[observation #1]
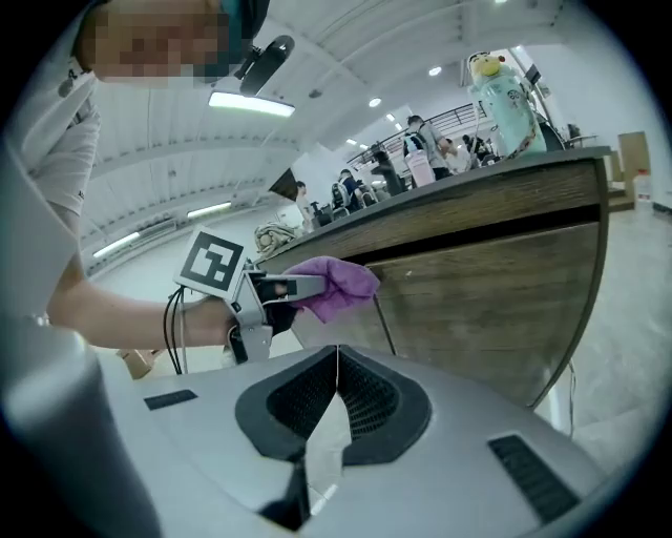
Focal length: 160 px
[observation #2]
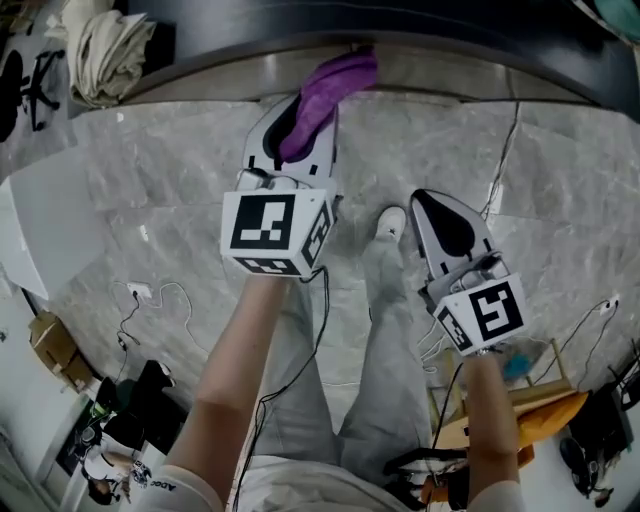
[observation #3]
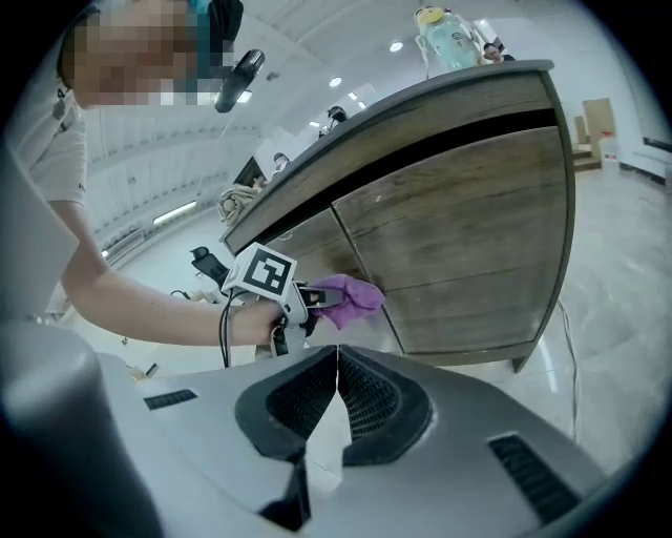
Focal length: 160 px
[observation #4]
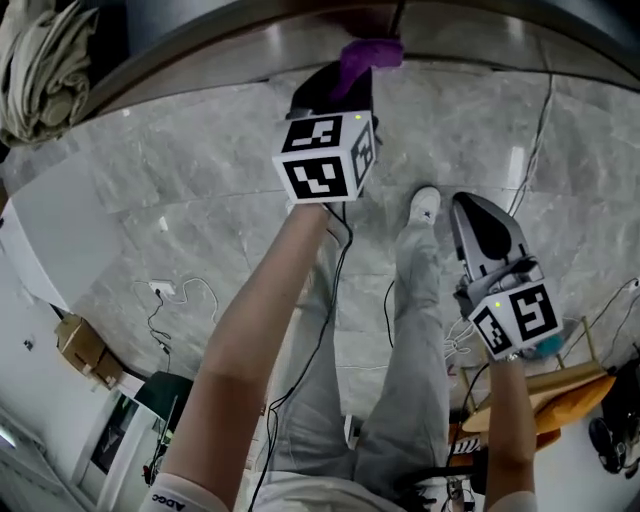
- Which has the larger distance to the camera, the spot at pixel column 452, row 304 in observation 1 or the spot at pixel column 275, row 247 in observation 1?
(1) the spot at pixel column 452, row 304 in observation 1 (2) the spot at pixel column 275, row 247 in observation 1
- (2)
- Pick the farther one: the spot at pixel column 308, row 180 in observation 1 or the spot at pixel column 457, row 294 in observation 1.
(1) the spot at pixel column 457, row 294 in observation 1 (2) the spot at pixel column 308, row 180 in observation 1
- (2)
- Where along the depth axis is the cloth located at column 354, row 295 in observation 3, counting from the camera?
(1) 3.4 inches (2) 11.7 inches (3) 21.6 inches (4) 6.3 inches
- (2)
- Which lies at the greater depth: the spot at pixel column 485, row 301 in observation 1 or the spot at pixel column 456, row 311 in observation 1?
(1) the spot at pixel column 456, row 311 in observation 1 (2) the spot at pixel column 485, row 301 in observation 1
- (1)
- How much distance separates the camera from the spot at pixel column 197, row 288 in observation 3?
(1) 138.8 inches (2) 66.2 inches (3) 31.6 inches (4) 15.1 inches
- (1)
